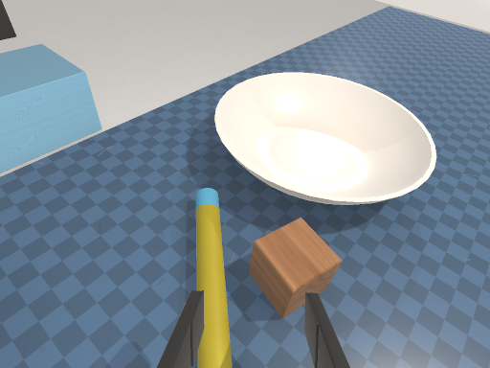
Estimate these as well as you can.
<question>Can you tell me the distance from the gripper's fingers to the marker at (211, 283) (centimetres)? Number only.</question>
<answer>4.1</answer>
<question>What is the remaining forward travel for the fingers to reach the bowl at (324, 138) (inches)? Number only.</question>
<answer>6.2</answer>
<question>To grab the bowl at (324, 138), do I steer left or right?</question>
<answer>right</answer>
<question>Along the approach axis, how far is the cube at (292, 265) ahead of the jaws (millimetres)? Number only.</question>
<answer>30</answer>
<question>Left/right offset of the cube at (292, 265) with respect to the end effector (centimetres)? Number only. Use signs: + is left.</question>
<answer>-1.7</answer>
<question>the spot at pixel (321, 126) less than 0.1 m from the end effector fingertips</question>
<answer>No.</answer>
